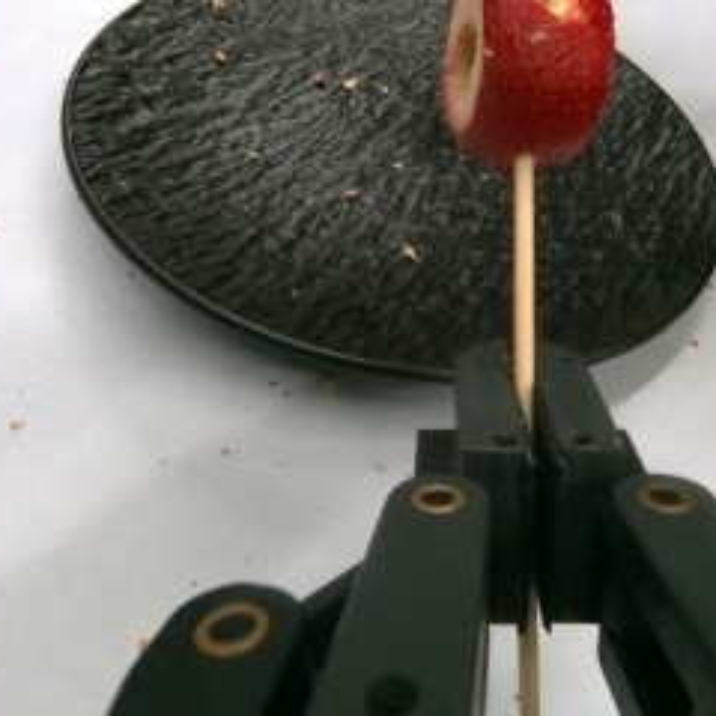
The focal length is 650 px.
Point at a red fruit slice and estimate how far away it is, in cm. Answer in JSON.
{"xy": [529, 61], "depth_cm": 9.2}
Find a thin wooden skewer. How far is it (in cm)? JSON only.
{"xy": [523, 165], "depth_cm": 9.9}
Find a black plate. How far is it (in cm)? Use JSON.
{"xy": [264, 183], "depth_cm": 19.4}
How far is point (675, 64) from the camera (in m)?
0.319
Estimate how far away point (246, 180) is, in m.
0.192
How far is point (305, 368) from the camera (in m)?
0.172
